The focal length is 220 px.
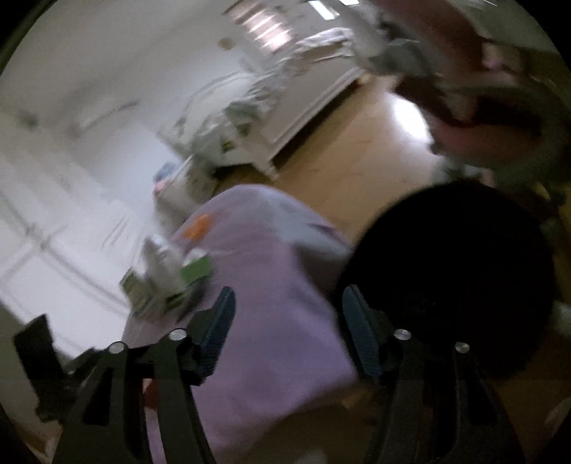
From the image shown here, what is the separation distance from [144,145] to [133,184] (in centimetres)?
70.4

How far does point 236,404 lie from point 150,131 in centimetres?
361.8

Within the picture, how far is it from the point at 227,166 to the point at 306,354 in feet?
10.657

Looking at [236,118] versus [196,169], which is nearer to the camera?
[236,118]

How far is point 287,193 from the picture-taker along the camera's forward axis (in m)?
1.516

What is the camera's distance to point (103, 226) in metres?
1.129

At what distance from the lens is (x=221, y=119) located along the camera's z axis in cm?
139.0

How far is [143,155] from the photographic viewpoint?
2.442m

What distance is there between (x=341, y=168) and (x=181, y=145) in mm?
2763

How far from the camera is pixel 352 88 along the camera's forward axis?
6.528ft

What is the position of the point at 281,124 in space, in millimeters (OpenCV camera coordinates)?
(-46, -936, 1630)

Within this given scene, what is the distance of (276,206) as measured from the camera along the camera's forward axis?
0.992 feet

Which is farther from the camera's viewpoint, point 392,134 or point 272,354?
point 392,134

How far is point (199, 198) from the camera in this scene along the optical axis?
2.591 metres

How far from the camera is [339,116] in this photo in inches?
69.71

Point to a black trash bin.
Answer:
(453,278)

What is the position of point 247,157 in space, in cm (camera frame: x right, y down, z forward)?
(-33.7, -68.5, 175.8)

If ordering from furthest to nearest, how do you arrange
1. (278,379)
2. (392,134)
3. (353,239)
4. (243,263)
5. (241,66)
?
(241,66), (392,134), (353,239), (243,263), (278,379)
